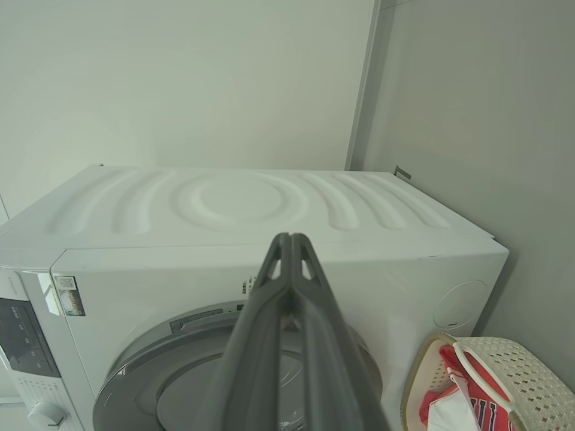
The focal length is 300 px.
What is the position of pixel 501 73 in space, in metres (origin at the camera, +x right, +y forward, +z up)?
(0.263, 0.362, 0.175)

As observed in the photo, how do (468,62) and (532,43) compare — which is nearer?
(532,43)

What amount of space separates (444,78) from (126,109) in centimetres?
56.1

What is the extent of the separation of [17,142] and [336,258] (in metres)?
0.636

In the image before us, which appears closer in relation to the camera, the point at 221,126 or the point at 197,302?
the point at 197,302

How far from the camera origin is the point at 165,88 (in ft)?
1.827

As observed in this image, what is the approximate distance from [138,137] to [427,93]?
0.542 metres

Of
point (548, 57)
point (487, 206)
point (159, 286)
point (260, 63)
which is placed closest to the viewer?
point (159, 286)

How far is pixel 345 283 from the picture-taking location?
0.998 ft

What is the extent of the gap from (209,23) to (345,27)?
26.6 centimetres

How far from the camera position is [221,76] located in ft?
1.878

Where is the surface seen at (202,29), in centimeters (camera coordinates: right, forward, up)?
(-15.5, 52.9, 34.0)

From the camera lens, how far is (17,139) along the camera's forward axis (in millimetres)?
530

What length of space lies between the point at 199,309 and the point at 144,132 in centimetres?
44.8

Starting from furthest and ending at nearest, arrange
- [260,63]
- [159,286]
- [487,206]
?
[260,63] > [487,206] > [159,286]

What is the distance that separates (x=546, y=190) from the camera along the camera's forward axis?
317mm

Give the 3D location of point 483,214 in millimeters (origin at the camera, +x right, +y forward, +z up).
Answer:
(258, 394, 1)

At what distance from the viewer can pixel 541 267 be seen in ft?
1.075

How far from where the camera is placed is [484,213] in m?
0.392

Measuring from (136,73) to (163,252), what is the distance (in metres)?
0.431

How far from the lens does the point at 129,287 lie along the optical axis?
25.2 centimetres

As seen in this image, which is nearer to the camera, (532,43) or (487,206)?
(532,43)

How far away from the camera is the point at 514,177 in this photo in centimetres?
35.1
